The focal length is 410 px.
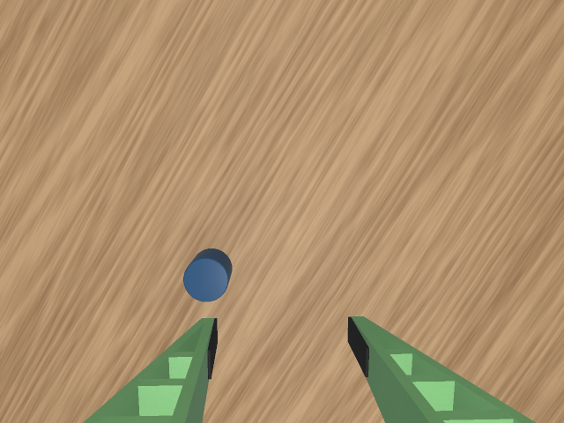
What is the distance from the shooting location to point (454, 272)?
0.235 meters

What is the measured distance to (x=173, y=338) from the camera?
232mm

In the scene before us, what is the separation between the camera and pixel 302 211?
0.227 m

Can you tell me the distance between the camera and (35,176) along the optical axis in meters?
0.219

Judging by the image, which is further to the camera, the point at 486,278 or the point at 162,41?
the point at 486,278

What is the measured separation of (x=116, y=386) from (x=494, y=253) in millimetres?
226

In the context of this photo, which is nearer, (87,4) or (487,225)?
(87,4)

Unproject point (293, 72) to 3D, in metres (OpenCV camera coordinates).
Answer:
(0.006, -0.073, 0.219)

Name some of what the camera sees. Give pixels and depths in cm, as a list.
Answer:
- cylinder (208,275): 20.5 cm

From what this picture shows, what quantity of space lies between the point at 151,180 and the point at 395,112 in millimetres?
136

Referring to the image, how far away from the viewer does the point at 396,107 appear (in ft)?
0.732

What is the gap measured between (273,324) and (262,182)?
8.0cm

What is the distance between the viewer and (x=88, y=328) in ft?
0.754

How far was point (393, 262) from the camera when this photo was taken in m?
0.233

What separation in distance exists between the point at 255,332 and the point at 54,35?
19.3cm

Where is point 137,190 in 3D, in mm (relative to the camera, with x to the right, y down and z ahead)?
(-79, -11, 222)

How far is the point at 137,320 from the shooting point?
230 mm
